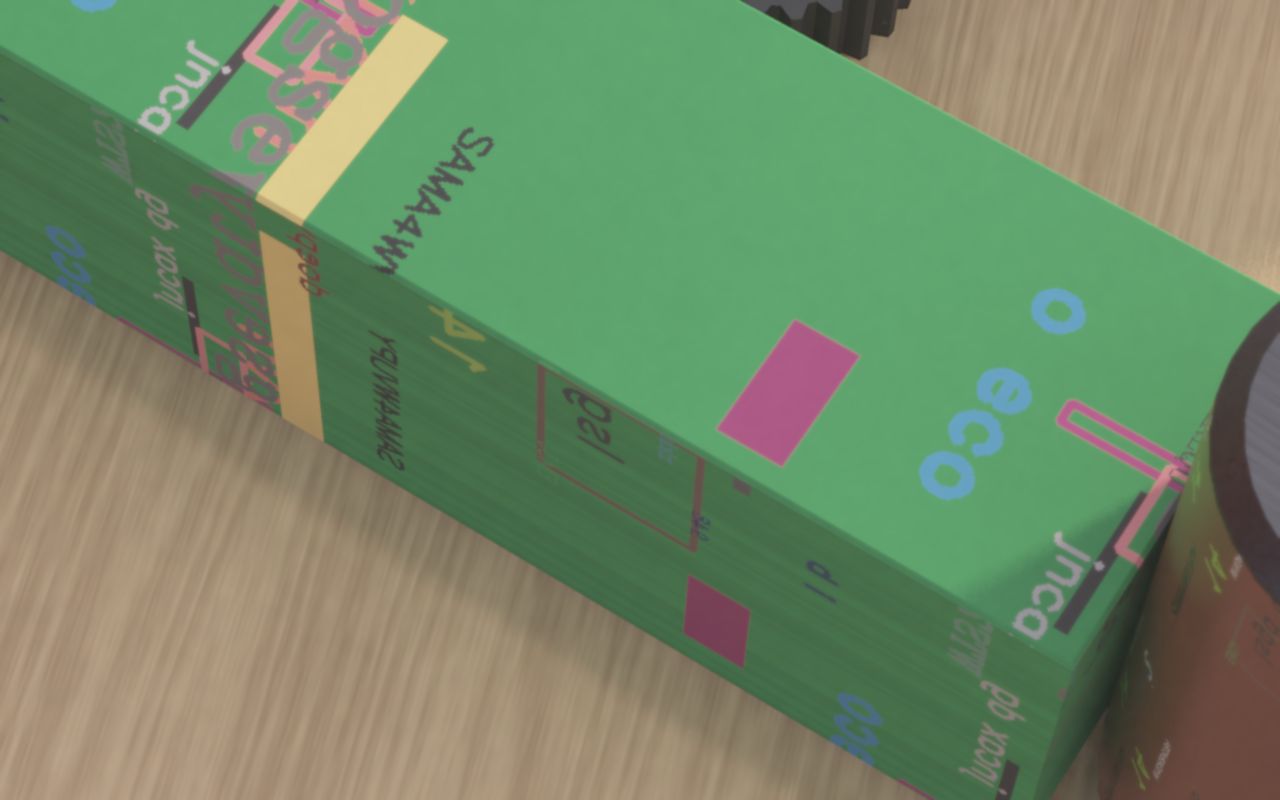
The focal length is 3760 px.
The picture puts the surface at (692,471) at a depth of 56 cm.
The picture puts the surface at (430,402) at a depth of 60 cm.
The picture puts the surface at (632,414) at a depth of 56 cm.
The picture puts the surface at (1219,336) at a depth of 57 cm.
